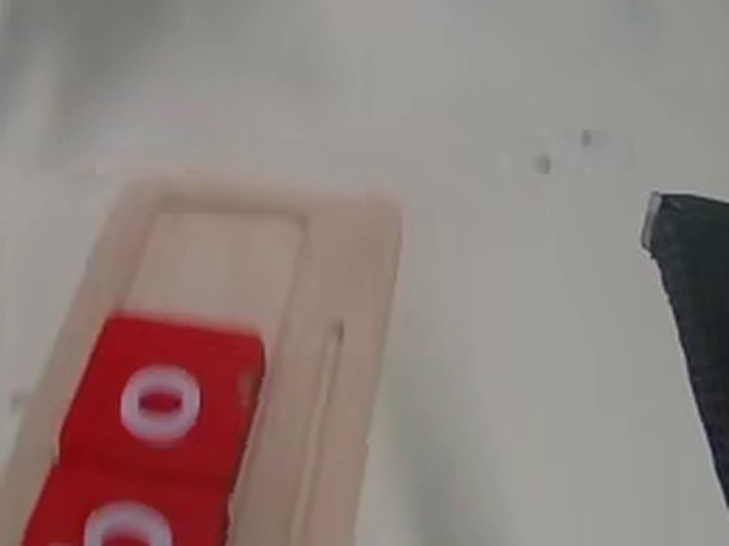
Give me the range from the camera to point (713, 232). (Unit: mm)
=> 98 millimetres, roughly.
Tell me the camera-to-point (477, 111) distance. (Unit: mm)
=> 255 millimetres.
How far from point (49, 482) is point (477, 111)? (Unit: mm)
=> ~131 millimetres
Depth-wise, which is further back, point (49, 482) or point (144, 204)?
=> Point (144, 204) lies farther out.
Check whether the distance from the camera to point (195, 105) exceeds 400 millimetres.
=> no
